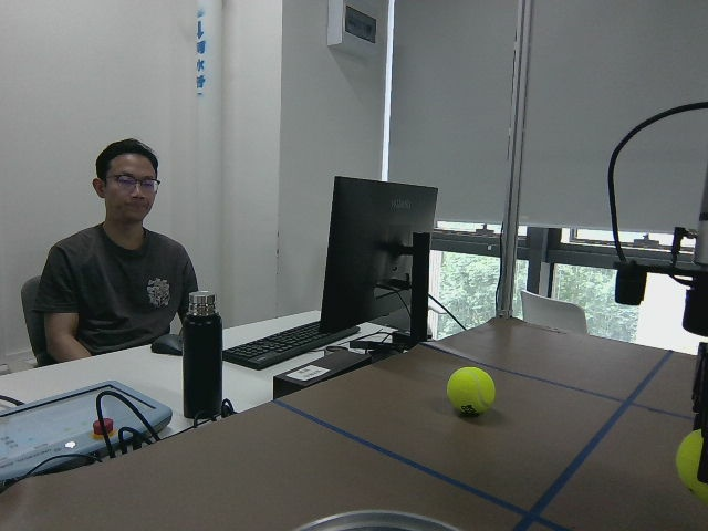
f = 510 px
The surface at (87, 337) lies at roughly 154 centimeters from the camera.
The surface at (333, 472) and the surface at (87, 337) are 124 centimeters apart.
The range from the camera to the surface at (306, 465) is 60 centimeters.
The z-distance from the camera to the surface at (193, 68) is 263 centimeters.
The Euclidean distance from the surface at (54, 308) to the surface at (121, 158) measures 48 centimeters.
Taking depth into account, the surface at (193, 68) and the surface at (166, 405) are 214 centimeters apart.
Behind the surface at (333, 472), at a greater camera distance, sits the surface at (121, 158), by 98 centimeters.
